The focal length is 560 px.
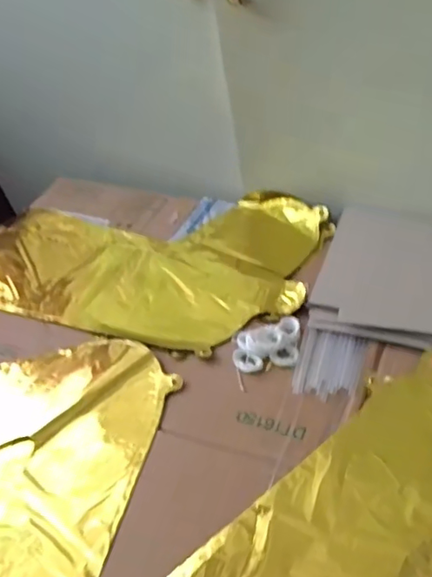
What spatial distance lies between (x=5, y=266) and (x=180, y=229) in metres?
0.209

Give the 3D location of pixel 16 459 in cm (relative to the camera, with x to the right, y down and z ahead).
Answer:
(-17.0, 15.1, 50.0)

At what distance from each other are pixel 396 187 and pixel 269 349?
0.293 metres

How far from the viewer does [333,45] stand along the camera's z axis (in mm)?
622

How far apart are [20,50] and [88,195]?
42.8 centimetres

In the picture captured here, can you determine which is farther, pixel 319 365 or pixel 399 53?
pixel 399 53

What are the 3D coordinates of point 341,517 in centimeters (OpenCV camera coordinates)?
(9.7, 17.8, 40.7)

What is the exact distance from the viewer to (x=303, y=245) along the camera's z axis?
0.649 m

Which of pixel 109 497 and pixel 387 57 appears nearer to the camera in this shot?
pixel 109 497

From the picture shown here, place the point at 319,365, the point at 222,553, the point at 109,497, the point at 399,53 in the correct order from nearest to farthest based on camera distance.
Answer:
the point at 222,553 < the point at 109,497 < the point at 319,365 < the point at 399,53

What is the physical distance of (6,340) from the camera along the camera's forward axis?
73.2 cm

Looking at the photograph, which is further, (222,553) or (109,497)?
(109,497)

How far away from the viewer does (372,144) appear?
2.202 feet

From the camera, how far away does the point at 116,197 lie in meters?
0.824

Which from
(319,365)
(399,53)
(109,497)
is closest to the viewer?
(109,497)

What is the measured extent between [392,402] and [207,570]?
0.206 meters

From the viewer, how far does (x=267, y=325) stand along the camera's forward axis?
54.2cm

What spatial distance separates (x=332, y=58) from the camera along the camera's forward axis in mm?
631

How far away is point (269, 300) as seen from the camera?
0.585m

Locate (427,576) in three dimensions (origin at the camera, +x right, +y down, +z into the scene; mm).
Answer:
(152, 208, 363)

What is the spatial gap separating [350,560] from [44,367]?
34.6cm

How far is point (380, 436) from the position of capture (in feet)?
1.460

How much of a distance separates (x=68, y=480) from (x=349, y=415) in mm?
248
